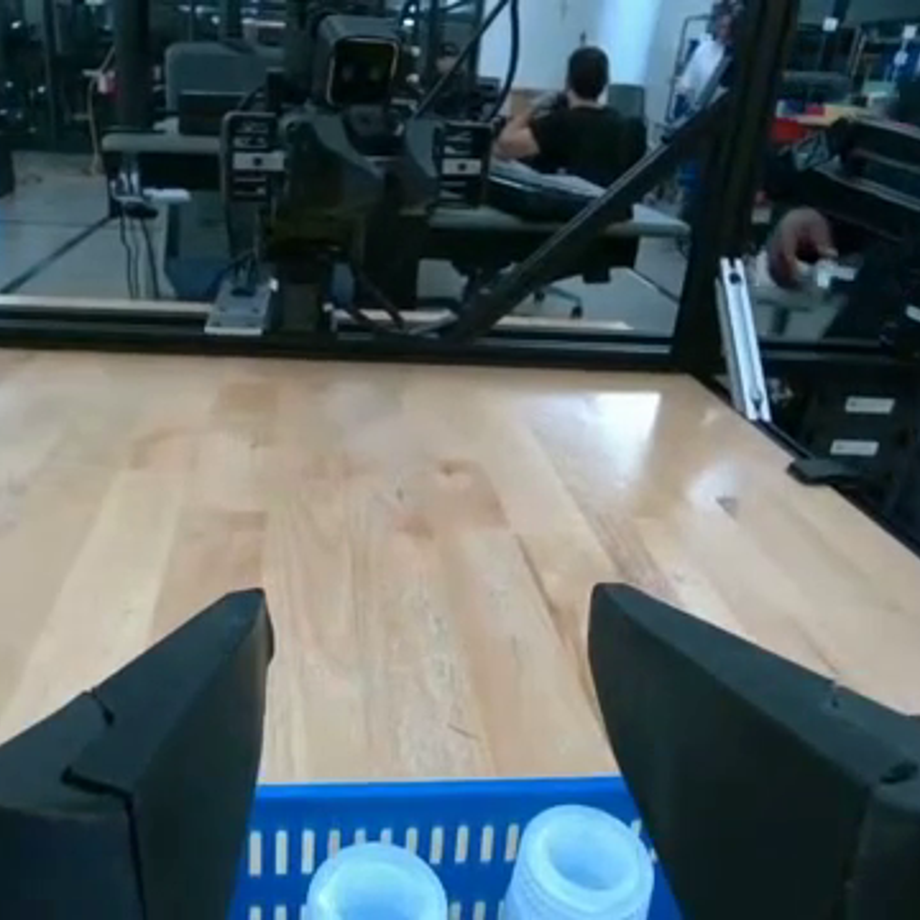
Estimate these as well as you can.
<question>Is the separation between the blue plastic basket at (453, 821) and the tool tip below 230 millimetres?</question>
<answer>Yes.</answer>
<question>How far from the tips of my gripper is the white bottle at (374, 882)?</question>
<answer>114 millimetres.</answer>
